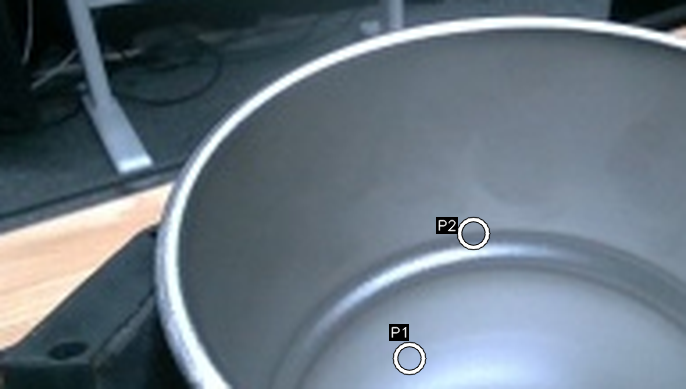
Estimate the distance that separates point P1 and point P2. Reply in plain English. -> A string stretched from point P1 to point P2 would measure 2.4 centimetres.
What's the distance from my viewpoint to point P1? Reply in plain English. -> By my estimate, point P1 is 12.1 centimetres from the camera.
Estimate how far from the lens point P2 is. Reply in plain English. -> The photo places point P2 at a depth of 11.2 centimetres.
